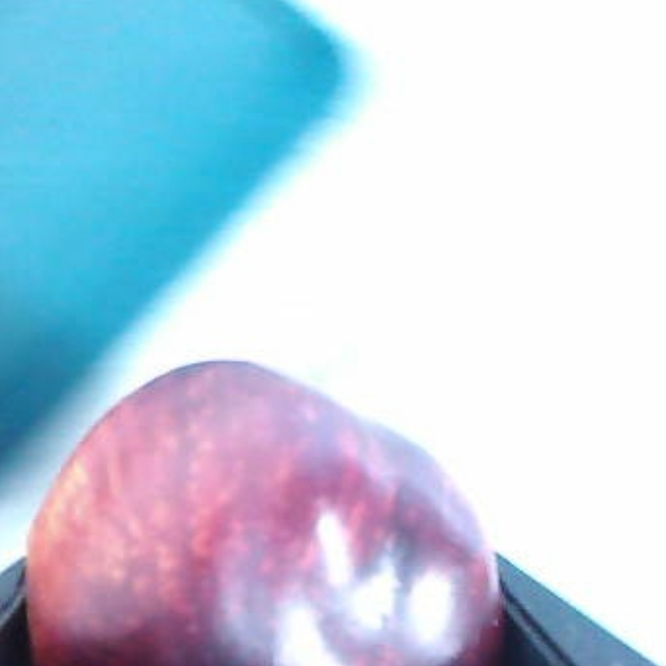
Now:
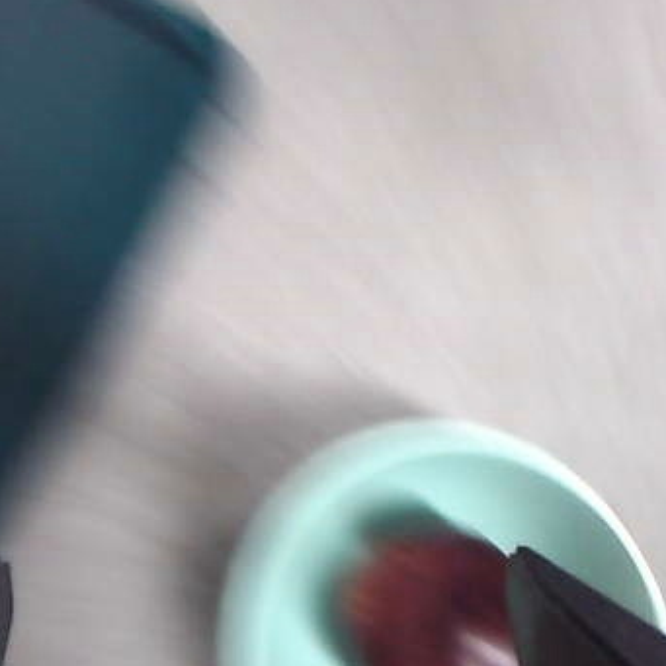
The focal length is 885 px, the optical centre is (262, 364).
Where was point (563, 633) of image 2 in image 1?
on the gripper
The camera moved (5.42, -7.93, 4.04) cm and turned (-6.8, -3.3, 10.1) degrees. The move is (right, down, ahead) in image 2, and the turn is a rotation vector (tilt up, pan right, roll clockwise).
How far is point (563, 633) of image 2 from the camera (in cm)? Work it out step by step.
In image 1: it moves with the camera, so can't triangulate
Depth: about 10.1 cm
